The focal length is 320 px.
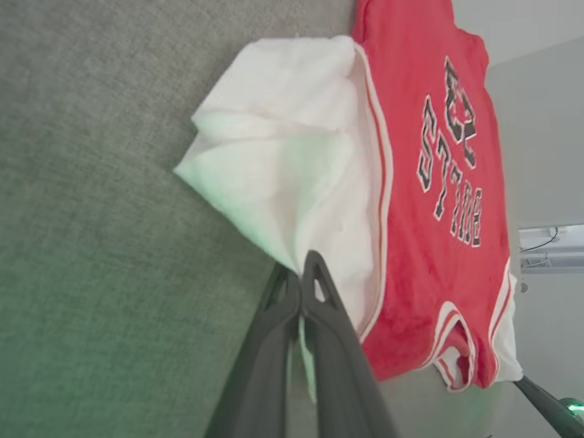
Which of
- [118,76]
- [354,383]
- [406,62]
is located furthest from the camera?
[406,62]

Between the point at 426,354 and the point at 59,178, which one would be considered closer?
the point at 59,178

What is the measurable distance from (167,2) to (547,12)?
0.68 metres

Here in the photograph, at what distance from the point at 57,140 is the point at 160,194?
29mm

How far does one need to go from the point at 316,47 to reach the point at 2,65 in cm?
9.7

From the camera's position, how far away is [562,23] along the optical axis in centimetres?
51.3

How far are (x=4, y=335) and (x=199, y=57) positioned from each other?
93 millimetres

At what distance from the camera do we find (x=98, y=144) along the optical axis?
0.287ft

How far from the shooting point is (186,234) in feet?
0.34

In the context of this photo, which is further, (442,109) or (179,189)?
(442,109)

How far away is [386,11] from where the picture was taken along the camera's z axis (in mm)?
172

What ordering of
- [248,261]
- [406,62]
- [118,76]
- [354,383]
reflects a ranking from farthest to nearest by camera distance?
[406,62], [248,261], [118,76], [354,383]

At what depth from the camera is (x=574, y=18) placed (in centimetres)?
49.8

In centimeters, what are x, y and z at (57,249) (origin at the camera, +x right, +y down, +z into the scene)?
(-6.0, 0.8, 8.4)

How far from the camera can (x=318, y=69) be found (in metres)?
0.12

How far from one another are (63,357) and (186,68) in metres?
0.09

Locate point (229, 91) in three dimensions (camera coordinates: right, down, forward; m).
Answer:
(-0.020, -0.041, 0.104)

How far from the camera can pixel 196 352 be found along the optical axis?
0.11 m

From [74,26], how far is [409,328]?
0.19 meters

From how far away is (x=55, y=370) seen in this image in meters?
0.09

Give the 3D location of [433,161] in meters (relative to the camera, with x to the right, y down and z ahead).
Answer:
(0.101, -0.041, 0.225)

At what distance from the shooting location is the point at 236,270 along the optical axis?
0.387 ft

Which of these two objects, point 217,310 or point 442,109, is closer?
point 217,310
